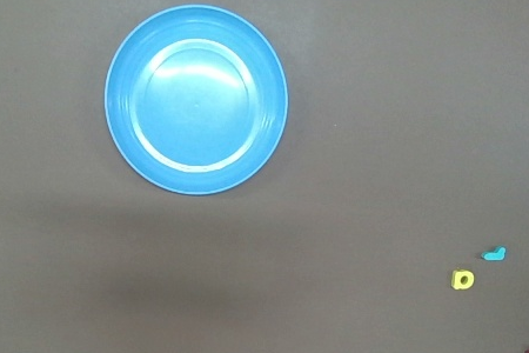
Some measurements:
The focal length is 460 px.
I'd like to know the width of the blue plate near (196, 87). (Unit: inches) Number only.
7.7
